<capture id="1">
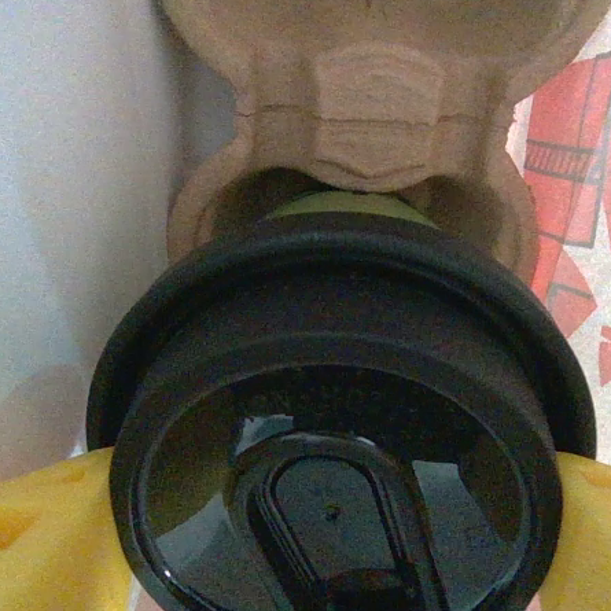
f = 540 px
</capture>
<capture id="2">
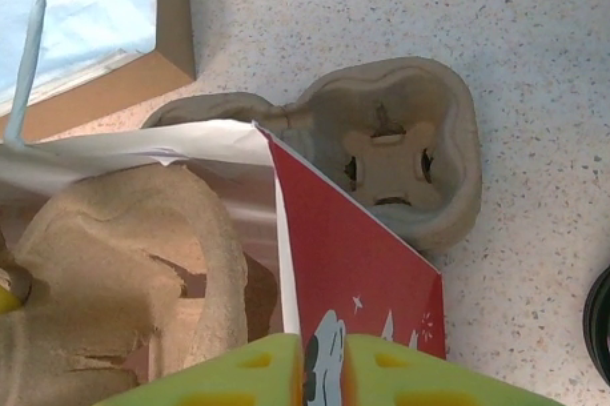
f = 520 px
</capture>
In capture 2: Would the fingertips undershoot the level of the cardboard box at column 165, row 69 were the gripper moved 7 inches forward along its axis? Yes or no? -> Yes.
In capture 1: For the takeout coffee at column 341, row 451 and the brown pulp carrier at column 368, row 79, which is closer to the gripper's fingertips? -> The takeout coffee.
